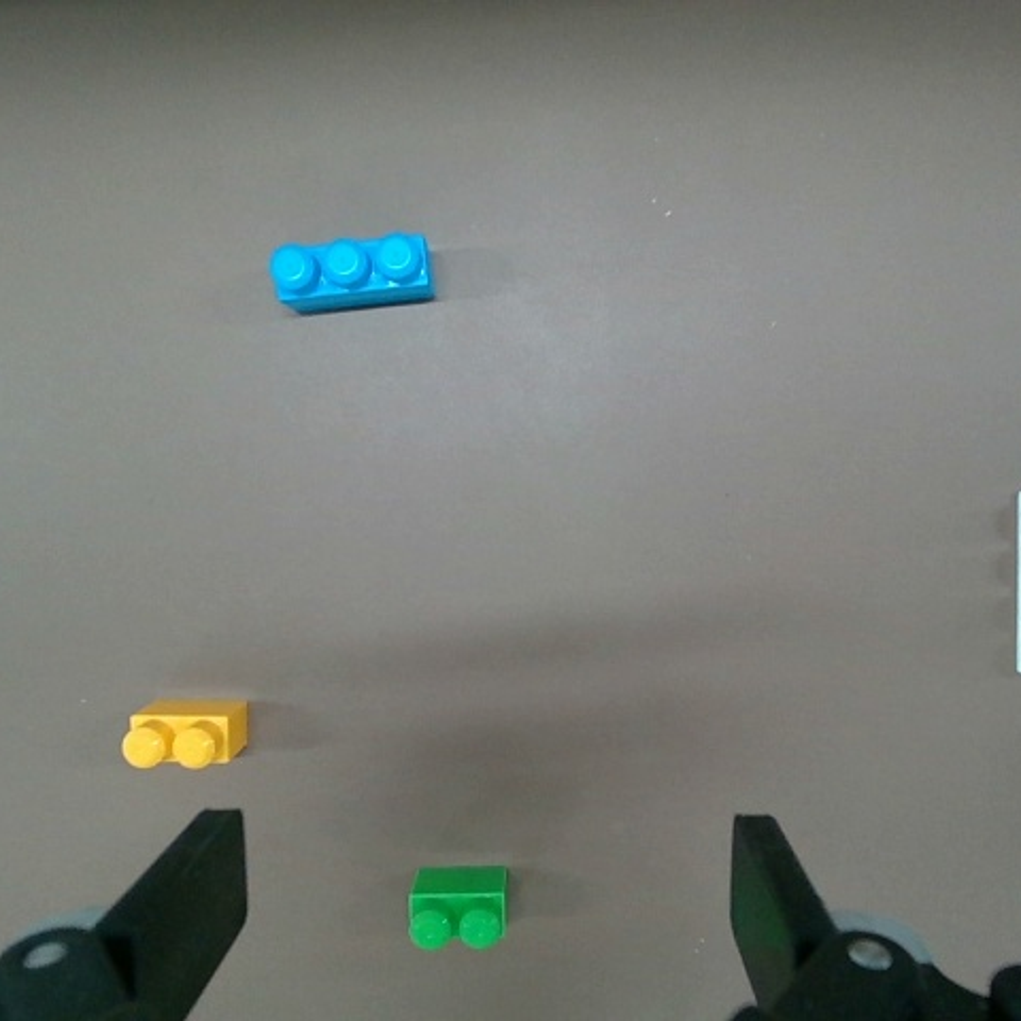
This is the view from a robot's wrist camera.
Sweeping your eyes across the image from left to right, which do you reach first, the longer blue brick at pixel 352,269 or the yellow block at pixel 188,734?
The yellow block
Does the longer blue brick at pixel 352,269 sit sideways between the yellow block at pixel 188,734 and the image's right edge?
Yes
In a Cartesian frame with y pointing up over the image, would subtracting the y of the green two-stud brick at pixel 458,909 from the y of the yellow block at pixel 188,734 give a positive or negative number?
Positive
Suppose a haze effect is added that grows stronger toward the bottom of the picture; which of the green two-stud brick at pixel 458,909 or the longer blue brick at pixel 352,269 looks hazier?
The green two-stud brick
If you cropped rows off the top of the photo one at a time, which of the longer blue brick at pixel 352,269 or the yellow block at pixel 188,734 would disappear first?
The longer blue brick
